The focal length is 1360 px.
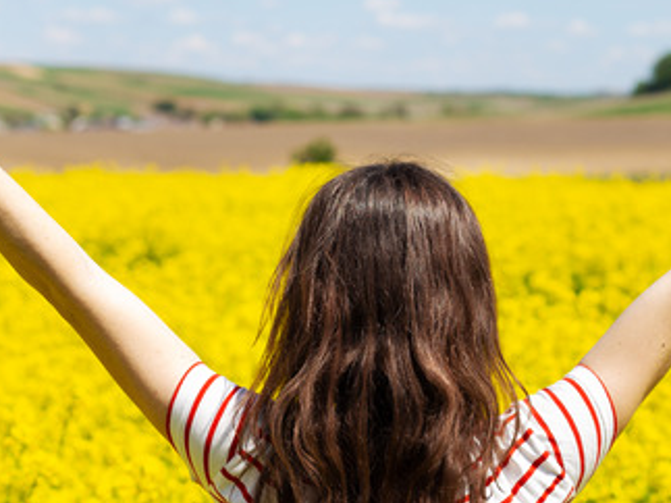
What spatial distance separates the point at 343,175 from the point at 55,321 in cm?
628

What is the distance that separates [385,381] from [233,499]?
0.28 meters

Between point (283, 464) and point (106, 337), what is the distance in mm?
315

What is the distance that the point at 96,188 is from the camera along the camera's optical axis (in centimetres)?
1419

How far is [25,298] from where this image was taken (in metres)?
8.73

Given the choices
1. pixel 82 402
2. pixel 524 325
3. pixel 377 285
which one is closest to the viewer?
pixel 377 285

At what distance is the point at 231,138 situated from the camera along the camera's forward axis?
39.6m

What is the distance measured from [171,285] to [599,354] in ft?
25.2

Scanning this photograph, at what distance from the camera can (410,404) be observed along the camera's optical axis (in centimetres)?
167

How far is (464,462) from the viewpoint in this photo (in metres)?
1.70

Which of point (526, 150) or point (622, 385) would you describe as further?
point (526, 150)

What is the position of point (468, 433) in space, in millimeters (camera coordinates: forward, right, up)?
(1700, 167, -227)

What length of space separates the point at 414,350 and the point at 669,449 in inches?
136

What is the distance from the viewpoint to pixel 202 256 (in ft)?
33.7

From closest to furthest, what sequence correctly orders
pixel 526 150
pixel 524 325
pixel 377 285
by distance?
pixel 377 285, pixel 524 325, pixel 526 150

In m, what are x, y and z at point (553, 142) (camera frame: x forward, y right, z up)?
(38.06, 6.16, 3.08)

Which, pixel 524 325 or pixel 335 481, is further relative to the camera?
pixel 524 325

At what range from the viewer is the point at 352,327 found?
5.57ft

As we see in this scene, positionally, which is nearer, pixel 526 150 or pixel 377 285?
pixel 377 285

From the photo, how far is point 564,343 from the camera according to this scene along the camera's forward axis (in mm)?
7088

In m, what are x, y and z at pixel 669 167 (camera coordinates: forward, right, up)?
(32.39, 8.07, 2.02)

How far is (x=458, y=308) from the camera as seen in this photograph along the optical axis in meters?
1.69

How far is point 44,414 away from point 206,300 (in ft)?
8.95
